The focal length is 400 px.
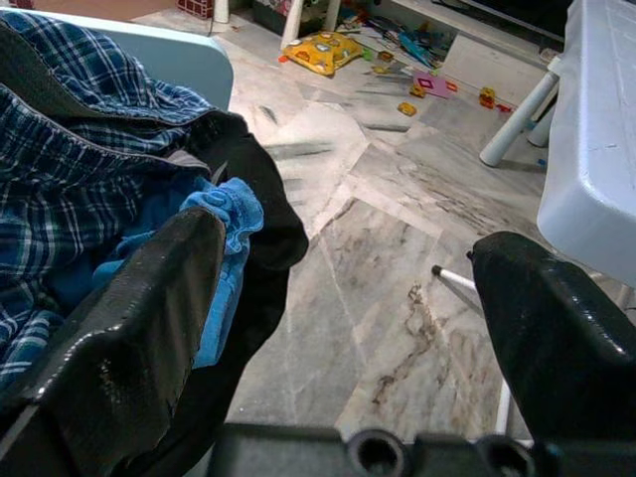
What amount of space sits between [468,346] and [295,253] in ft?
2.712

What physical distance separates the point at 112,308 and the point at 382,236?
1131mm

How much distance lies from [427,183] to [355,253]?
18.09 inches

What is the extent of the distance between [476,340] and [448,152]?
799 millimetres

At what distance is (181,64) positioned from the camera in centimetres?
41.3

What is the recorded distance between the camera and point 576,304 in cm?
6.7

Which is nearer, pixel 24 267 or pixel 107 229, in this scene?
pixel 24 267

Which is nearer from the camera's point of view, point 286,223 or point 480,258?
point 480,258

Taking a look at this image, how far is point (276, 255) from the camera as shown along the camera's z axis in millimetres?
300

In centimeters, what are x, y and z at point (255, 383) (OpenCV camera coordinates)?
(-12.7, 29.9, 82.1)

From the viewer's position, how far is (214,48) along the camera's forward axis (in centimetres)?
41.7

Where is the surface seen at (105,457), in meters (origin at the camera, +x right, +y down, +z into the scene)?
(-0.033, 0.035, 0.063)

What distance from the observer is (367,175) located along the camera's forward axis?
52.61 inches

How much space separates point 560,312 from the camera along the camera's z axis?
2.70 inches

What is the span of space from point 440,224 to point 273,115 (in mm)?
685

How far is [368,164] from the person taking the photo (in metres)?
1.378

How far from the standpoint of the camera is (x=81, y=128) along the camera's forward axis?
0.779 feet

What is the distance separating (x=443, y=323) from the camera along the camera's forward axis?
1019 millimetres

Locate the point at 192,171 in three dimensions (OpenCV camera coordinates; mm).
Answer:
(-85, -44, 271)

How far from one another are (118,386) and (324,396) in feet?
2.740

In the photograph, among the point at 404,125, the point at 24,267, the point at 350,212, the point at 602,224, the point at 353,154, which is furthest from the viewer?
the point at 404,125

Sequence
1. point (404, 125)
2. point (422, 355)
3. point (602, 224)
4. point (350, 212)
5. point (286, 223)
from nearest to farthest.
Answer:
point (602, 224) → point (286, 223) → point (422, 355) → point (350, 212) → point (404, 125)

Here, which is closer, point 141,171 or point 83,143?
point 83,143
